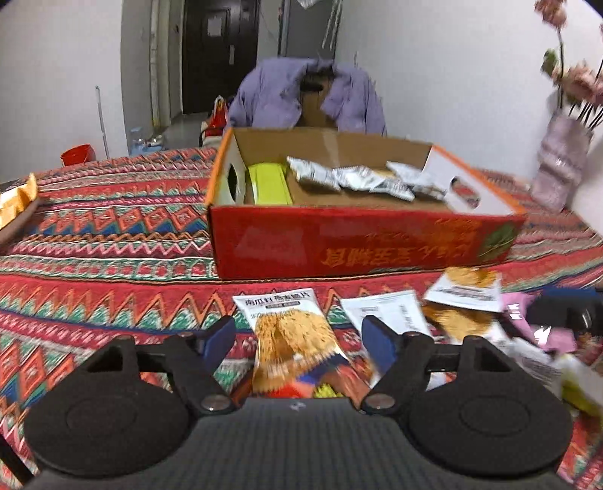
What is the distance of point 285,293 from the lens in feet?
0.699

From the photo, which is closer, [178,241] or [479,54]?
[178,241]

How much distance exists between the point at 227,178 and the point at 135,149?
2588 millimetres

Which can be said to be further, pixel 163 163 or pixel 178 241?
pixel 163 163

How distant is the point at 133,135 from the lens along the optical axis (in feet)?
7.225

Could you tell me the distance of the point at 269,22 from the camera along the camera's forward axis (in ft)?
10.494

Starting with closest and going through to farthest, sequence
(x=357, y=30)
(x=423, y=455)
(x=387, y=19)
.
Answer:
(x=423, y=455)
(x=387, y=19)
(x=357, y=30)

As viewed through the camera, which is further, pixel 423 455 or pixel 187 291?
pixel 187 291

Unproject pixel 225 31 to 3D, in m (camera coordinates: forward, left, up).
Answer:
(3.193, 1.116, 3.335)

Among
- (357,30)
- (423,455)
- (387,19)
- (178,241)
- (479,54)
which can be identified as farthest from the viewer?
(357,30)

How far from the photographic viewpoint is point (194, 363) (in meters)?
0.078

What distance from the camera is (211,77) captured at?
3657 mm

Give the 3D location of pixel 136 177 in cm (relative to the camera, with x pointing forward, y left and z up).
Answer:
(37.6, 25.3, 11.5)

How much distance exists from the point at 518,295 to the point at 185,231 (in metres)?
0.338

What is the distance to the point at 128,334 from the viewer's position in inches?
6.85

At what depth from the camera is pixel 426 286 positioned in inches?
9.48

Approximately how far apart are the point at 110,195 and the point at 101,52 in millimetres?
2453

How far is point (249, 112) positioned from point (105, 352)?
1.120 meters

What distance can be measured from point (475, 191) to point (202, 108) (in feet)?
15.149

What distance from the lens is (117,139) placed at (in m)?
2.056

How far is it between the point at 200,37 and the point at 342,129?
3.887m

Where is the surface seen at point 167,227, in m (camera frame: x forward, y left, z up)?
(0.278, 0.141, 0.026)

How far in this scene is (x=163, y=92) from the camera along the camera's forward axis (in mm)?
3027
